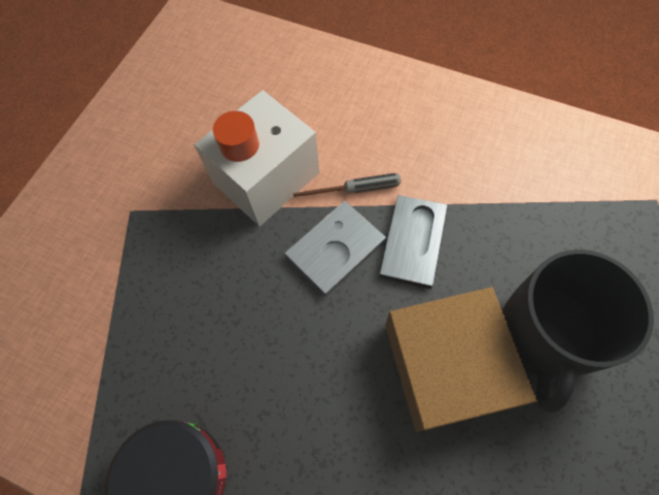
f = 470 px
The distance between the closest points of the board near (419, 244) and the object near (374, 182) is 1.1 centimeters.
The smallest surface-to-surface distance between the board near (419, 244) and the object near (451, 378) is 2.2 centimeters.
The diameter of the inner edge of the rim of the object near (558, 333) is 8.2 centimeters.
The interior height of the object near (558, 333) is 7.7 centimeters.
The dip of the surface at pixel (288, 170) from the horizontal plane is 90°.
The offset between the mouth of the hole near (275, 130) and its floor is 1.2 centimeters.
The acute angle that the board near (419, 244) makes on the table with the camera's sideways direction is 76°.
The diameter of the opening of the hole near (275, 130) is 1.0 centimeters.
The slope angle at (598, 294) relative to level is 88°.
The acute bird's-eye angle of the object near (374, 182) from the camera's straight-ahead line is 86°.
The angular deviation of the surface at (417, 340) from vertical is 90°.
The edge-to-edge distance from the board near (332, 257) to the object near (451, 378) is 5.6 centimeters.
